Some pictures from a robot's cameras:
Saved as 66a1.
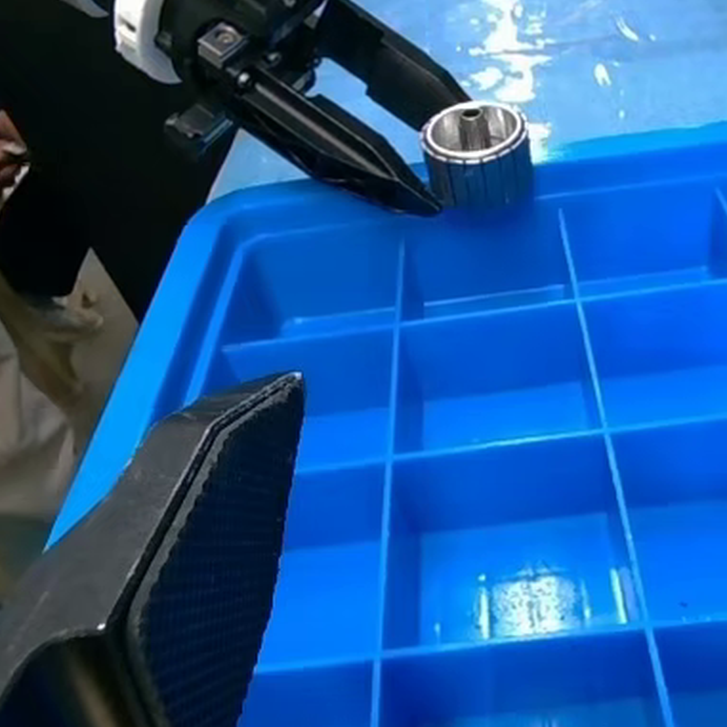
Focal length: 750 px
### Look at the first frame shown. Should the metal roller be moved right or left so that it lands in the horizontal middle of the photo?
Left

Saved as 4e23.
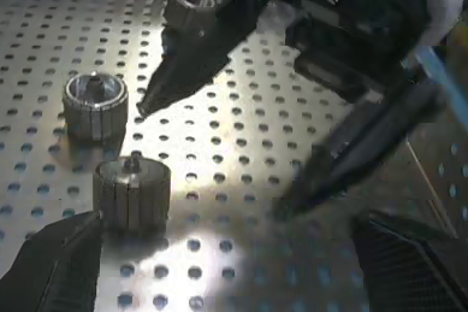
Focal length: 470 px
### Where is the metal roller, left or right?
Left

